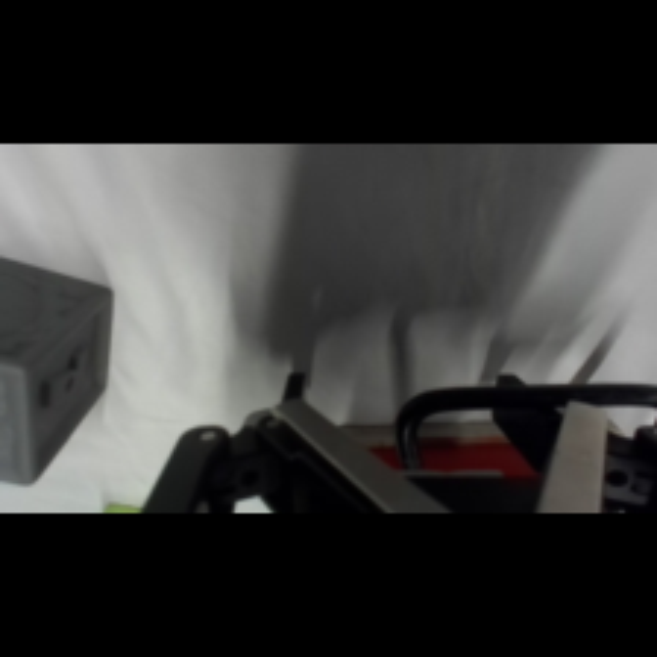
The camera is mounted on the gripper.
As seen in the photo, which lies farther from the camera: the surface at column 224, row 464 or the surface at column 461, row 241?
the surface at column 461, row 241
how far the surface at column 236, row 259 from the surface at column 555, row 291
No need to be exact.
14 cm
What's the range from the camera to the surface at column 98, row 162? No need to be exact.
12 cm
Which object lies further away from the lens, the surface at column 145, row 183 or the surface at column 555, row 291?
the surface at column 555, row 291
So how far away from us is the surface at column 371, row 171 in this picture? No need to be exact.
13 cm
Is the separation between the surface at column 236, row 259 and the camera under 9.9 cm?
no
